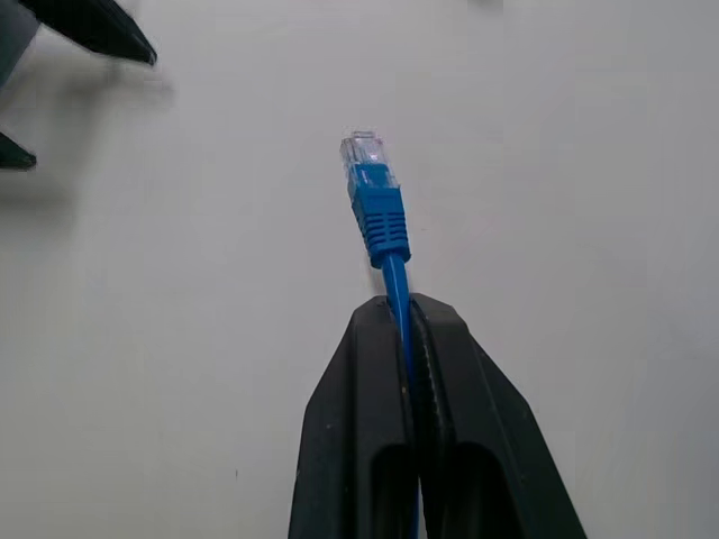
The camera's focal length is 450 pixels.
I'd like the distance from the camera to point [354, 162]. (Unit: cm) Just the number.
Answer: 12.6
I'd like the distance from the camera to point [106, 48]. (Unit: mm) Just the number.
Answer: 195
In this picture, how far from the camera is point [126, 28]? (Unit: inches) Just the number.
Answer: 7.4
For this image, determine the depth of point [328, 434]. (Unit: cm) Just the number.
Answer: 6.2
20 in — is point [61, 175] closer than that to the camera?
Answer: yes
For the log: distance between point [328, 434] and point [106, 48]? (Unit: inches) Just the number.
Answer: 8.2
